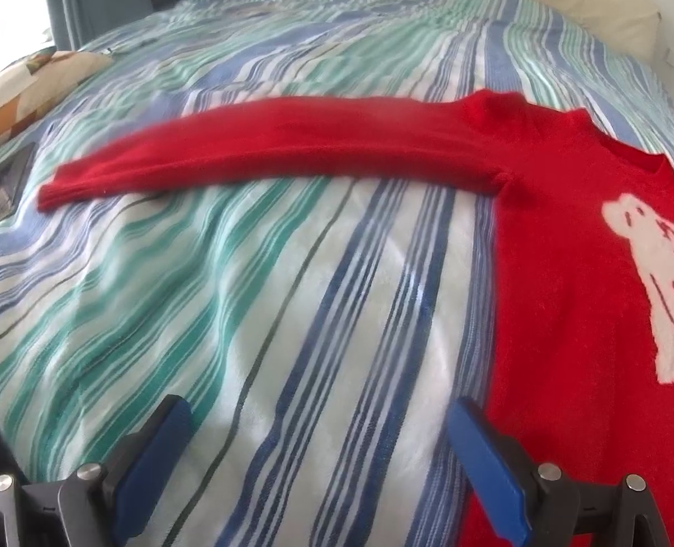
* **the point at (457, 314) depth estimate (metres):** 0.14
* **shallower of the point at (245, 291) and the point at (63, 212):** point at (245, 291)
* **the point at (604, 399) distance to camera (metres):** 0.11
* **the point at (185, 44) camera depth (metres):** 0.44
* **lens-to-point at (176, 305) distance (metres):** 0.14
